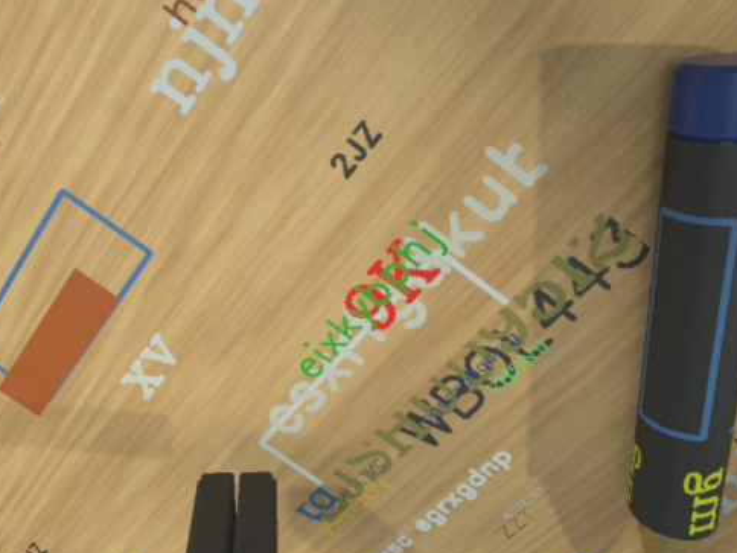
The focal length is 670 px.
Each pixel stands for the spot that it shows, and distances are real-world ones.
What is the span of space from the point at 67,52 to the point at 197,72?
0.089ft

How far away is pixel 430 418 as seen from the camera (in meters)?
0.161

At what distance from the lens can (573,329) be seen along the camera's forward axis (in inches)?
5.92

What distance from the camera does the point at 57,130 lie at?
134 mm

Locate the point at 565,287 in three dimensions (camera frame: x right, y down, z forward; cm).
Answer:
(4.1, 0.2, 14.6)

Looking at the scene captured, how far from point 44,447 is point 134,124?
0.093 metres

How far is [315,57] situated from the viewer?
0.128m

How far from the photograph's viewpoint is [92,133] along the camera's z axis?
0.135 metres

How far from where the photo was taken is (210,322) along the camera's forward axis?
0.152 metres

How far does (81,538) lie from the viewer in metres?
0.183

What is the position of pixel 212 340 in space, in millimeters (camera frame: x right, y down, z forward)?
(-37, 15, 155)

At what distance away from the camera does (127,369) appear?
159mm

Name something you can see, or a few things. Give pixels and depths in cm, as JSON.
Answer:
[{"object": "marker", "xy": [704, 294], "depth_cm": 12.8}]
